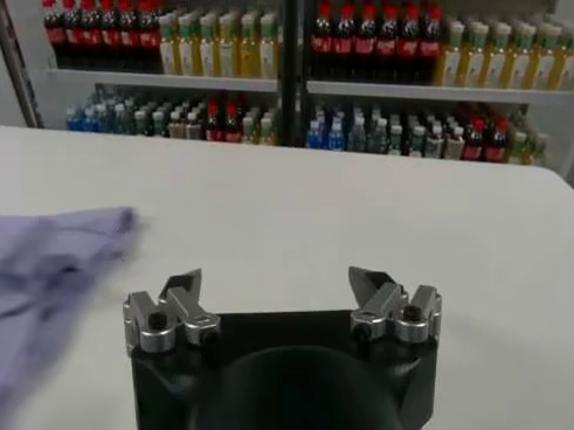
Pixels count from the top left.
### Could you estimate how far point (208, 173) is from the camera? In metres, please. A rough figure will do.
0.6 m

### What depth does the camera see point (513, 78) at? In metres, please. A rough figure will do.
1.3 m

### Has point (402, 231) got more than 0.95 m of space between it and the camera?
no

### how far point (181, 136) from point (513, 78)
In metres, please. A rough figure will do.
1.2 m

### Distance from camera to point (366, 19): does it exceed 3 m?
no

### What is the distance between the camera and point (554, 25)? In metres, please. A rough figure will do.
1.3 m

